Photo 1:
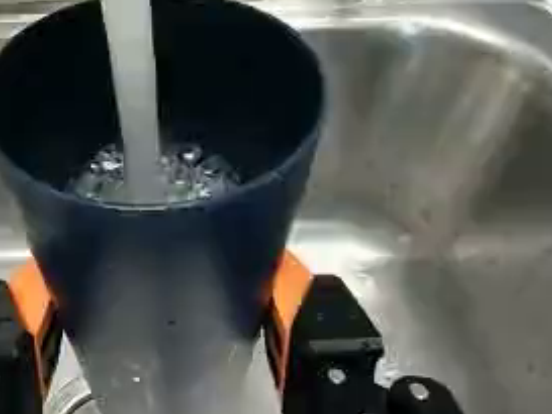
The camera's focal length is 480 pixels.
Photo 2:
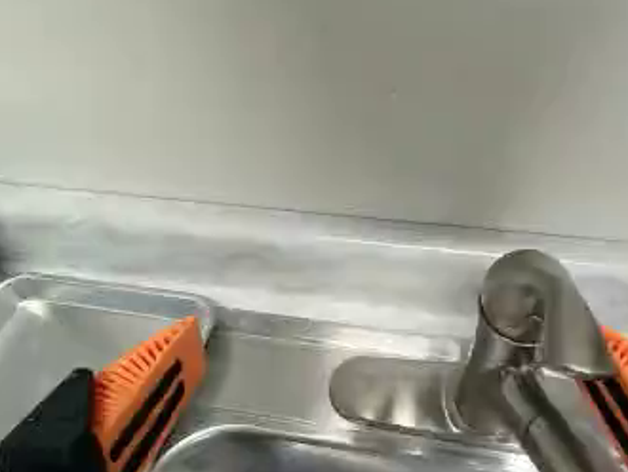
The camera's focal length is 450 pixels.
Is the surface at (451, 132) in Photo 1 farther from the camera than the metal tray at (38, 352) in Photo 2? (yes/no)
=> no
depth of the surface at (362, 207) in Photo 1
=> 42.4 centimetres
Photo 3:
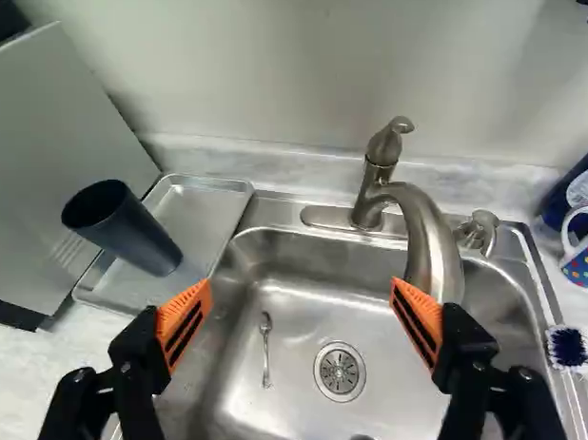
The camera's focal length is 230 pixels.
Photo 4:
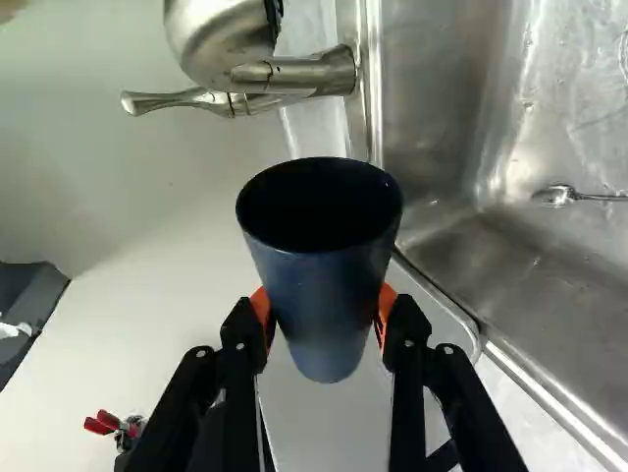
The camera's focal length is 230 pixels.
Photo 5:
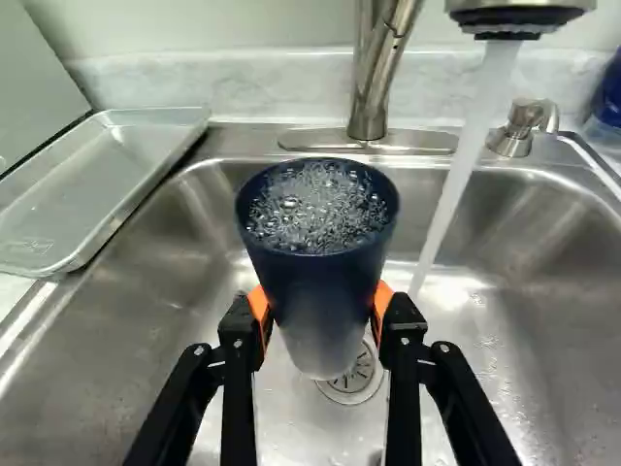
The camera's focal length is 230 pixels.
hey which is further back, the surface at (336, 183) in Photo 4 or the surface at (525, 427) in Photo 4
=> the surface at (525, 427) in Photo 4
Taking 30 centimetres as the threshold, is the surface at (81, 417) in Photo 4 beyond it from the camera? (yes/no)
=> yes
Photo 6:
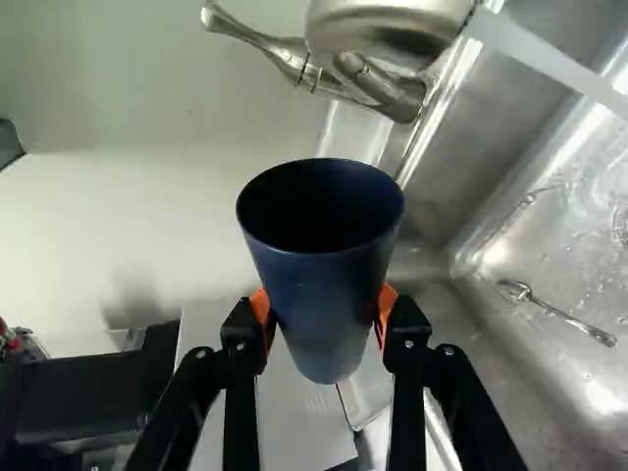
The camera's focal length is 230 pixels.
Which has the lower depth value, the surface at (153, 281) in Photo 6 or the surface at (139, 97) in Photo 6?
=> the surface at (139, 97) in Photo 6
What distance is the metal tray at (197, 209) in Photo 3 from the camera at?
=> 52.7 centimetres
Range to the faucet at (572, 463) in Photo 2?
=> 17.3 centimetres
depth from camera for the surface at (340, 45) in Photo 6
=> 13.6 centimetres
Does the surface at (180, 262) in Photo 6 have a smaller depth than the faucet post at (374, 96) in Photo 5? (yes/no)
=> no
